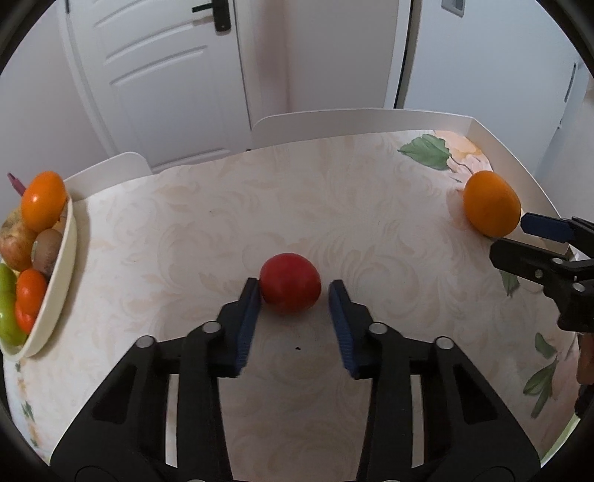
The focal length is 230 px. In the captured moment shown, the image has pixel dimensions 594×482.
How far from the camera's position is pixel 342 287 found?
0.355 feet

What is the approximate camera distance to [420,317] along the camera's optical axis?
0.113m

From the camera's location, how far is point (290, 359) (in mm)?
104

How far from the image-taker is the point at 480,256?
13.3 centimetres

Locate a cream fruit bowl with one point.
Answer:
(59, 274)

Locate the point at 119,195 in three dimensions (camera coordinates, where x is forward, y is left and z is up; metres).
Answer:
(0.176, 0.177, 0.032)

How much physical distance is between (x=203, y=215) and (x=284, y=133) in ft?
0.329

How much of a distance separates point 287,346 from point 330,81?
1.668 ft

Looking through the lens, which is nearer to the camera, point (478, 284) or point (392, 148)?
point (478, 284)

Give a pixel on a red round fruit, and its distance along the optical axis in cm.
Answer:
(290, 282), 10.6 cm

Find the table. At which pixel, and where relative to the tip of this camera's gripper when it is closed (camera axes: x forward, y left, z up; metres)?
(334, 193), offset (0.040, -0.029, 0.061)

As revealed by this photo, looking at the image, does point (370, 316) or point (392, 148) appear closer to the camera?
point (370, 316)

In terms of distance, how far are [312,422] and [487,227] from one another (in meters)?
0.174

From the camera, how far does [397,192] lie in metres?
0.172

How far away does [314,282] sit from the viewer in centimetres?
11.0

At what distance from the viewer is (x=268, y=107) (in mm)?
986

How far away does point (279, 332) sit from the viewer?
0.113 meters

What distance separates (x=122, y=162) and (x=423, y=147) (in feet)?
0.998

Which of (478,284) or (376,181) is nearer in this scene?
(478,284)

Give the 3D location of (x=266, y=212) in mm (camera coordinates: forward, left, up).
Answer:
(161, 21, 11)
